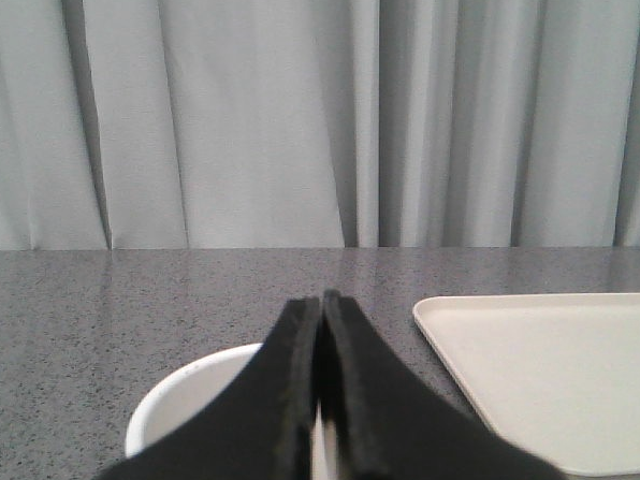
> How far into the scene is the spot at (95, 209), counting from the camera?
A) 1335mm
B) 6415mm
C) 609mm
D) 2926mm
C) 609mm
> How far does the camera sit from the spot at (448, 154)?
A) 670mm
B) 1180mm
A) 670mm
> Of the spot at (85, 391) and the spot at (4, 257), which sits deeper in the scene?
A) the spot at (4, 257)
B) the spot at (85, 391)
A) the spot at (4, 257)
